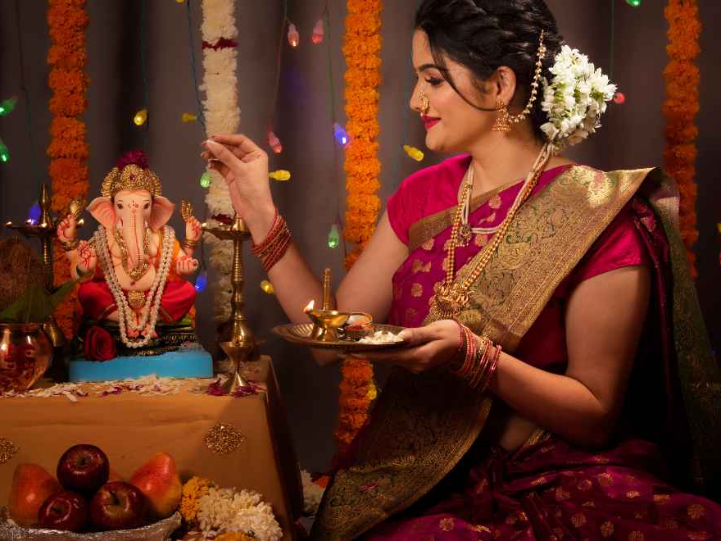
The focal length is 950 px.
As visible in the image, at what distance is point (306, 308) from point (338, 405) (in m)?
1.83

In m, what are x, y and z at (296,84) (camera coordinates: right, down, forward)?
(-0.24, -0.69, 3.54)

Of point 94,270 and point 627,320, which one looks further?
point 94,270

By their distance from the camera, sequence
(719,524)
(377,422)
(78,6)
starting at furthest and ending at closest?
(78,6), (377,422), (719,524)

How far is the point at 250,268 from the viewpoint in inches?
143

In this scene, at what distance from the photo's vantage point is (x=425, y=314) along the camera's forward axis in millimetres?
2319

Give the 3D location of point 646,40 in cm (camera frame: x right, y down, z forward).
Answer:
(109, -88, 359)

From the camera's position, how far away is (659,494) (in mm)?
1968

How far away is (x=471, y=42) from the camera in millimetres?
2265

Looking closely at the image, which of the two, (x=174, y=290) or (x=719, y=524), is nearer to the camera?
(x=719, y=524)

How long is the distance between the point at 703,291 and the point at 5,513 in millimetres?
2688

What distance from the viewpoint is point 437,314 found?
2279 millimetres

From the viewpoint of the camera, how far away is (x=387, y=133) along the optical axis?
3626 millimetres

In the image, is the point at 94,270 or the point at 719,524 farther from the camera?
the point at 94,270

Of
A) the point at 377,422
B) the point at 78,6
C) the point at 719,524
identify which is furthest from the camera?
the point at 78,6

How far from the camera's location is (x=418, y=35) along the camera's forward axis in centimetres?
234

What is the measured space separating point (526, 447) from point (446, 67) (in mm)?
924

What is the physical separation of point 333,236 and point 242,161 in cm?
105

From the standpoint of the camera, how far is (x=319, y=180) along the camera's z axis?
11.8 feet

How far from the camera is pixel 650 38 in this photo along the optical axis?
3.58 m

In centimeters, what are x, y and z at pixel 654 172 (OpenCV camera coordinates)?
(72, -24, 230)

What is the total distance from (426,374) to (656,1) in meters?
2.05

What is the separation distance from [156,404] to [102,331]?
313 millimetres
